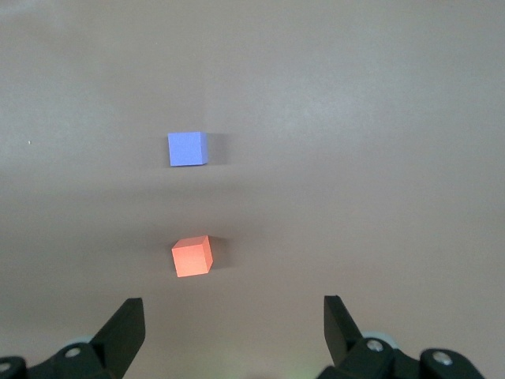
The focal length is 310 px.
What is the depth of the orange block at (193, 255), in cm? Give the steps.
True size: about 7.2 cm
Edge pixels: (174, 259), (210, 253)
Size in pixels = sqrt((210 - 174)^2 + (259 - 253)^2) = 36 px
Distance = focal length * true size / size in pixels = 310 * 7.2 / 36 = 62.0 cm
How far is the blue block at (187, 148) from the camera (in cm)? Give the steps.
True size: about 6.0 cm
Edge pixels: (187, 132), (189, 165)
Size in pixels = sqrt((189 - 187)^2 + (165 - 132)^2) = 33 px
Distance = focal length * true size / size in pixels = 310 * 6.0 / 33 = 56.4 cm
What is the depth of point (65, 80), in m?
0.604
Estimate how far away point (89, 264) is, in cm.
67.0
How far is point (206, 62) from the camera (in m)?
0.589
